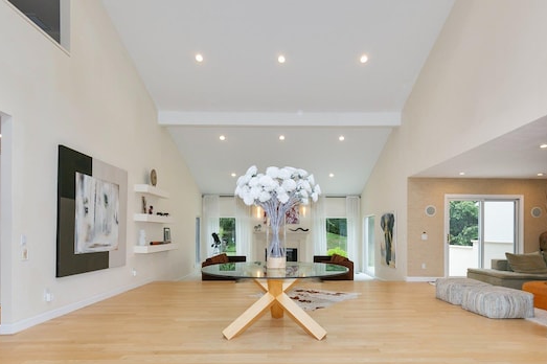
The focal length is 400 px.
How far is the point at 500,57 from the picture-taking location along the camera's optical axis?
193 inches

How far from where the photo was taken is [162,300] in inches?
226

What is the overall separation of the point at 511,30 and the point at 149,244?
666 centimetres

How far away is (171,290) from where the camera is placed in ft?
22.0

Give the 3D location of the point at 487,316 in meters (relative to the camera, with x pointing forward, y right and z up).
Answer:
(4.60, 2.48, -1.56)

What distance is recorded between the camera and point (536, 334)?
3.89 metres

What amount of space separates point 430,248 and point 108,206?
250 inches

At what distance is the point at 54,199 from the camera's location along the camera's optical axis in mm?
4660

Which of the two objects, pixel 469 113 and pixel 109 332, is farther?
pixel 469 113

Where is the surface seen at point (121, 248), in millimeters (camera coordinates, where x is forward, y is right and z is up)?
(6366, -2394, -1051)

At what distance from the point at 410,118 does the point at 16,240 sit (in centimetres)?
694

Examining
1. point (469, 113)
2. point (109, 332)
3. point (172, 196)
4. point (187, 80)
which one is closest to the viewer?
point (109, 332)

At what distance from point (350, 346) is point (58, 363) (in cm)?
232

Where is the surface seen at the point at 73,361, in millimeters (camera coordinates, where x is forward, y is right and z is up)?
(3081, -1532, -1378)

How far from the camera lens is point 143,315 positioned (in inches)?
187

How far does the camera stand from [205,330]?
4028 mm

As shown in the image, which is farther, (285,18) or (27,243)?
(285,18)

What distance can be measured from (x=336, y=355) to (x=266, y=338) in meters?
0.75

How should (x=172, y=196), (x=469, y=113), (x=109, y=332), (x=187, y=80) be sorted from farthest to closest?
(x=172, y=196) > (x=187, y=80) > (x=469, y=113) > (x=109, y=332)

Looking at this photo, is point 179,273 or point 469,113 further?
point 179,273

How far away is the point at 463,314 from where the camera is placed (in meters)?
4.79

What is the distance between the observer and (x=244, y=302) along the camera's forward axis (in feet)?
17.9

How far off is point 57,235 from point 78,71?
2167 mm
